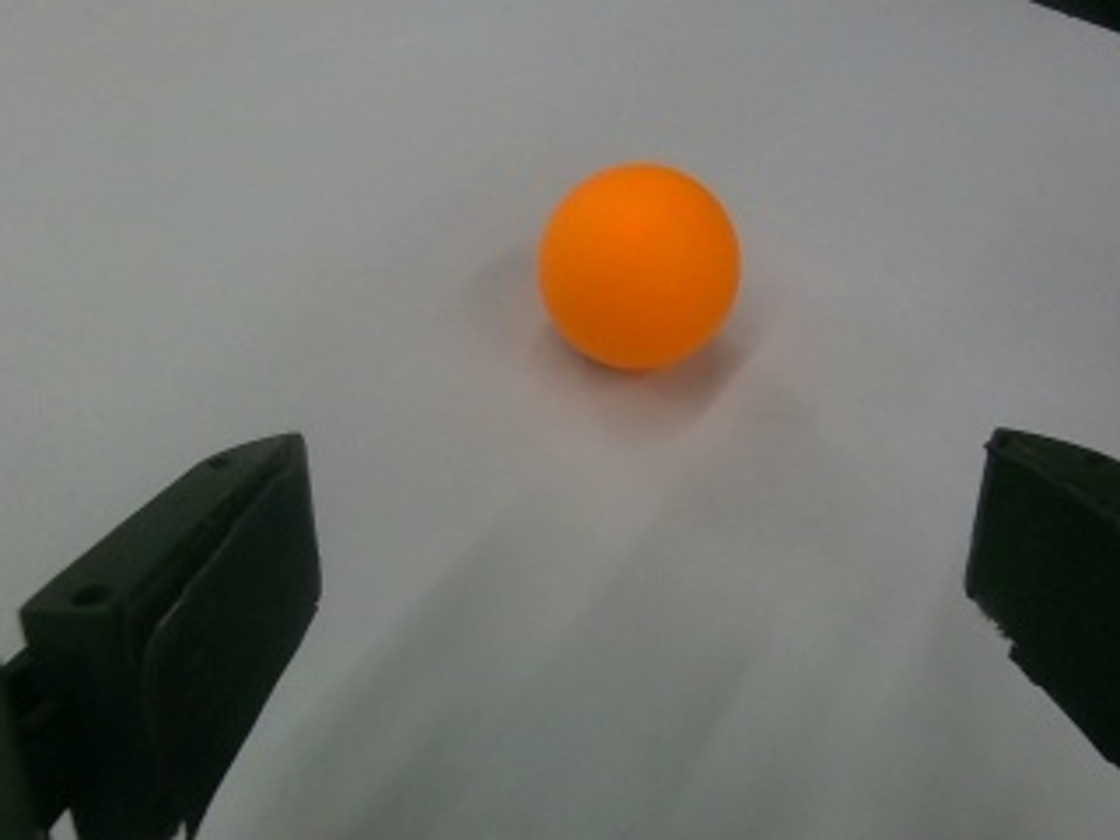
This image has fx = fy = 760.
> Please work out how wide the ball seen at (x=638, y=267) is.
~37 mm.
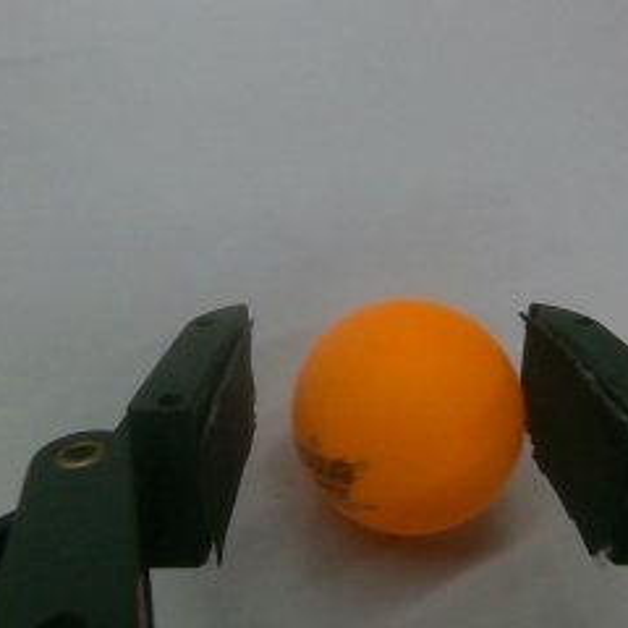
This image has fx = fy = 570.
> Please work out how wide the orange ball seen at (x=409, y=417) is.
~35 mm.
